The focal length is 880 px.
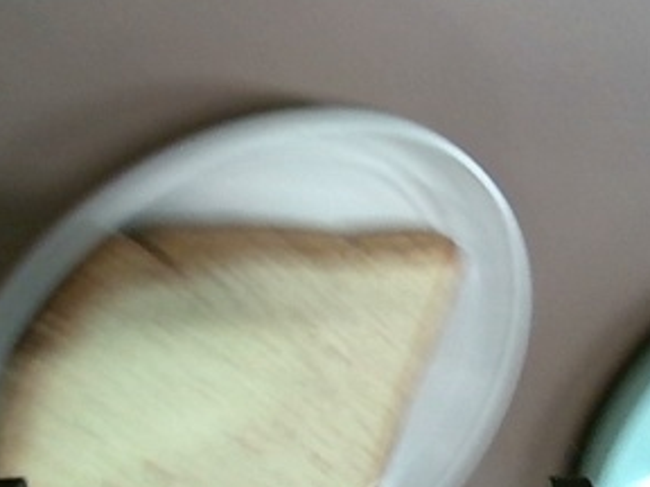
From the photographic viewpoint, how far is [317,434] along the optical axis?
306mm

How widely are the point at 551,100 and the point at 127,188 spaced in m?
0.166

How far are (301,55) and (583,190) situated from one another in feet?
0.503

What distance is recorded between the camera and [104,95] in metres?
0.234

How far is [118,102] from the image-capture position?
0.237 meters

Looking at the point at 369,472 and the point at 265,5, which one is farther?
the point at 369,472

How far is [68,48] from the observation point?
0.733ft

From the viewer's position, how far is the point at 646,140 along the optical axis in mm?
363

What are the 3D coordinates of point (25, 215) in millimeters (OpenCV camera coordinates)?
(-81, -8, 238)

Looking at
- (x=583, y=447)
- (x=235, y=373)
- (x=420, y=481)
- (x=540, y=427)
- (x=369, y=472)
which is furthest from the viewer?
(x=583, y=447)

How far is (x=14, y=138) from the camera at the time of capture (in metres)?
0.227

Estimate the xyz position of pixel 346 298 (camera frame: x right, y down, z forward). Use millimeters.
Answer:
(7, 17, 285)

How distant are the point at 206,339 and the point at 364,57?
0.325 ft

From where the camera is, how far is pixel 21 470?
249mm

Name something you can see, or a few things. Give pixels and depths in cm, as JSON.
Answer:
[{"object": "slice", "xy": [215, 393], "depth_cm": 27.6}]

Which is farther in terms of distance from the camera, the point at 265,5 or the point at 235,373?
the point at 235,373

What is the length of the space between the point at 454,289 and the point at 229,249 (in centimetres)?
10.1

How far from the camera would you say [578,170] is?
34.9 cm
